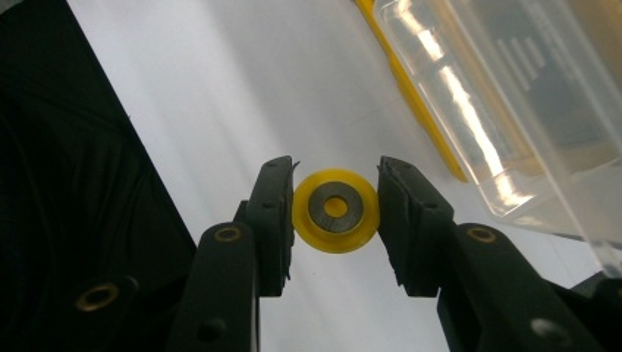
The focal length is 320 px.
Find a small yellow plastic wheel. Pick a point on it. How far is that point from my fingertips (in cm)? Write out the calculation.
Where the fingertips would meet: at (335, 194), depth ~ 11.2 cm
Small yellow plastic wheel: at (335, 213), depth ~ 9.0 cm
Ahead = object depth - fingertip depth = 9.0 - 11.2 = -2.2 cm
Right of the fingertips ~ -0.2 cm
Down from the fingertips ~ 0.4 cm
Total distance = sqrt(ahead**2 + right**2 + down**2) = sqrt((-2.2)**2 + (-0.2)**2 + 0.4**2) = 2.2 cm
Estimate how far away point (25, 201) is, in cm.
33.3
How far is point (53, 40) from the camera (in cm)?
39.6
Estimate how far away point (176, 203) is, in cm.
34.4
